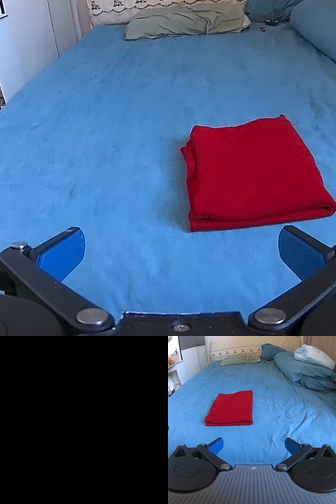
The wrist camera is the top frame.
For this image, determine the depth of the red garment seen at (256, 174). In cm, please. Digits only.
50.2
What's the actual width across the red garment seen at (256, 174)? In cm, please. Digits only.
22.7
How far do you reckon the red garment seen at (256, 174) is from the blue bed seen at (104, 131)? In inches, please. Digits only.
14.7
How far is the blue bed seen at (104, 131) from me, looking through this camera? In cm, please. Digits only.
68.9
